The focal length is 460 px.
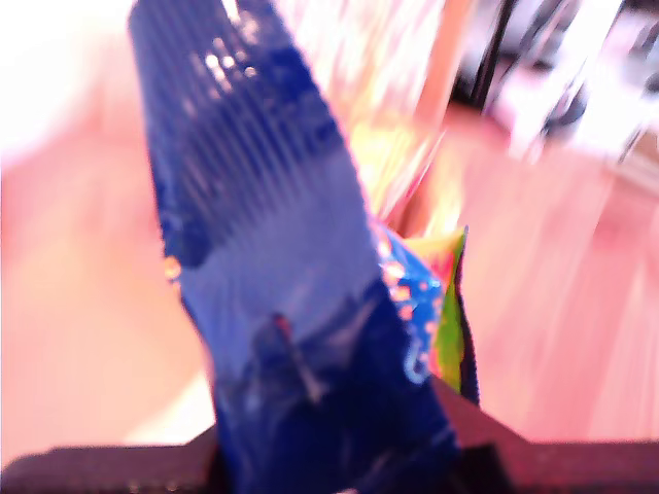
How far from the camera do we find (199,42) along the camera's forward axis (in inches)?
2.50

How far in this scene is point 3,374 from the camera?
1.153 ft

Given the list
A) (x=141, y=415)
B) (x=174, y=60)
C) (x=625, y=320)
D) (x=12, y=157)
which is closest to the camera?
(x=174, y=60)

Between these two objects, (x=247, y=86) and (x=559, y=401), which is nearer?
(x=247, y=86)

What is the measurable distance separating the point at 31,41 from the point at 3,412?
0.409 m

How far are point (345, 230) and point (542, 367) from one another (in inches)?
15.02

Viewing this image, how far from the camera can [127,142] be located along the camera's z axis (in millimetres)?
606

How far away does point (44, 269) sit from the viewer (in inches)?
18.42

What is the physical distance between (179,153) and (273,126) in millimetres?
14

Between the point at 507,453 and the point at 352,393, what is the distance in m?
0.020

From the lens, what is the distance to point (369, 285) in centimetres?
6.3

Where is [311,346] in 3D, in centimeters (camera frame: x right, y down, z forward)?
(-0.3, 1.2, 6.2)

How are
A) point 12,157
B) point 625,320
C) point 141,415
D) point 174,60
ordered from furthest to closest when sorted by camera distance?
1. point 12,157
2. point 625,320
3. point 141,415
4. point 174,60

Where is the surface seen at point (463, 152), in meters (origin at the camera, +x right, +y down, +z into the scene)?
(0.162, -0.127, 0.594)

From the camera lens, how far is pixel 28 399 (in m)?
0.334

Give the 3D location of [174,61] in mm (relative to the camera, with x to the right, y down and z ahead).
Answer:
(-22, -26, 65)

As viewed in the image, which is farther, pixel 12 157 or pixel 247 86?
pixel 12 157

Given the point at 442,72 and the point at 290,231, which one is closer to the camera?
the point at 290,231

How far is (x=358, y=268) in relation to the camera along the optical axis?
0.064 m

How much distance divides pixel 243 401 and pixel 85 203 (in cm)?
55.8

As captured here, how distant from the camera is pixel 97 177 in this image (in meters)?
0.572

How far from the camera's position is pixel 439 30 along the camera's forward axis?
0.546m

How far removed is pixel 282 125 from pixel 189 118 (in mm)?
13
